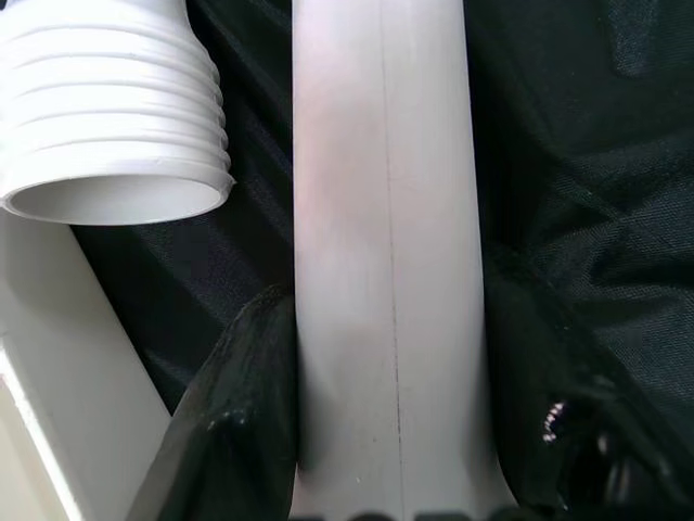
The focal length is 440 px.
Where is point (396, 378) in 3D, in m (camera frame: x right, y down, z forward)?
(0.008, 0.019, 0.068)

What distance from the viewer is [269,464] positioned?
2.46 inches

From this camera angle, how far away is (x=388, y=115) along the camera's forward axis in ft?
0.238

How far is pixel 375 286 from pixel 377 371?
13mm

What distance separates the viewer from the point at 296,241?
78 millimetres

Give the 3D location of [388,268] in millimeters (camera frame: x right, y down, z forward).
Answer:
(7, 2, 70)

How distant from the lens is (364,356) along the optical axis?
69mm

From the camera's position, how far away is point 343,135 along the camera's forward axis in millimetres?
73

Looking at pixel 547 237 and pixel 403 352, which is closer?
pixel 403 352

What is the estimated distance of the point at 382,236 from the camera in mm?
70

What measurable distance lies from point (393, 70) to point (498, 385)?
0.180 ft

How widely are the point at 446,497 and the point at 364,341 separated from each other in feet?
0.087

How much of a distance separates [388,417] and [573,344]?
2.9cm

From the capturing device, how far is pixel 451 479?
68 mm

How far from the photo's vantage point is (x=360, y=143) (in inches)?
2.84

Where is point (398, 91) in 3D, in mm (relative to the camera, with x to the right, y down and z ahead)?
(9, -27, 73)

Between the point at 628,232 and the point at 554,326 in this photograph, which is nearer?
the point at 554,326

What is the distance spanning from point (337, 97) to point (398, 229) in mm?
25

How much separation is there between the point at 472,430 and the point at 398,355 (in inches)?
0.68

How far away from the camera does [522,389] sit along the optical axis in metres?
0.062

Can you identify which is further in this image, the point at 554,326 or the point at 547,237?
the point at 547,237
